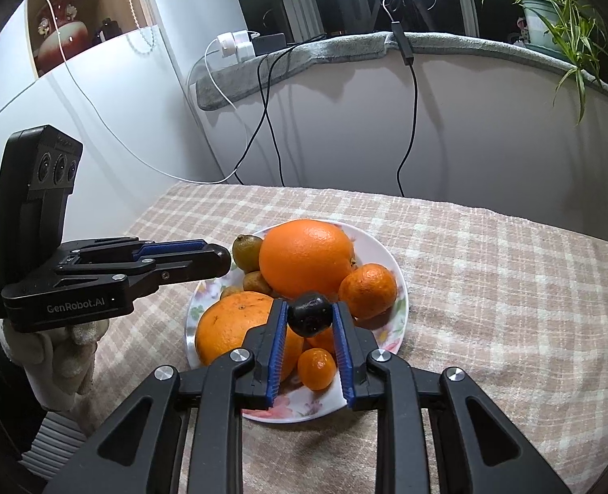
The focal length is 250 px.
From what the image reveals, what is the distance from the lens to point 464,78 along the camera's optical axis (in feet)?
0.776

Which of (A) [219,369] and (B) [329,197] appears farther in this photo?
(B) [329,197]

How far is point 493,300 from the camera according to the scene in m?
0.163

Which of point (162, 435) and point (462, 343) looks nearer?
point (162, 435)

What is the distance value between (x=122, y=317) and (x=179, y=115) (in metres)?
0.463

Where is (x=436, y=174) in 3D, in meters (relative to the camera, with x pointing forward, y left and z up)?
(0.378, -0.231, 0.126)

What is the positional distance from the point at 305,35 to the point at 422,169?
929 millimetres

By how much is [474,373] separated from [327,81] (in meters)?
0.428

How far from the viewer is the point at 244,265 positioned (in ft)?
0.702

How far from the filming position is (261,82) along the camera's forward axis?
0.379 metres

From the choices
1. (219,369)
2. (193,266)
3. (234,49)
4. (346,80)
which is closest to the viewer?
(219,369)

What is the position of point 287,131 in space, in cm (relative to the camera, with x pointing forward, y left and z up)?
(45.7, 3.4, 22.8)

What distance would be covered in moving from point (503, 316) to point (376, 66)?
14.19 inches

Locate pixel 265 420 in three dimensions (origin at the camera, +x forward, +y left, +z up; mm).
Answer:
(122, 23, -104)

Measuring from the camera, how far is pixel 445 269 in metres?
0.199

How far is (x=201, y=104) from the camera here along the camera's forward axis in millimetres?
459

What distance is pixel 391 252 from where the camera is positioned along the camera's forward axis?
0.231 meters

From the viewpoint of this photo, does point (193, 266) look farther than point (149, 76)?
No

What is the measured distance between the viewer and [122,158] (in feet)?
1.267

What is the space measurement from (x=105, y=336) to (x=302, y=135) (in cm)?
47.3

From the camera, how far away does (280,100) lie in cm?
40.6

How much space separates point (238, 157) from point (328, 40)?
0.357 meters

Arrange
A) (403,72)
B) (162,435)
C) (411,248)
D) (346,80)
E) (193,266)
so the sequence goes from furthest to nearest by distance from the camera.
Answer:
1. (346,80)
2. (403,72)
3. (411,248)
4. (193,266)
5. (162,435)
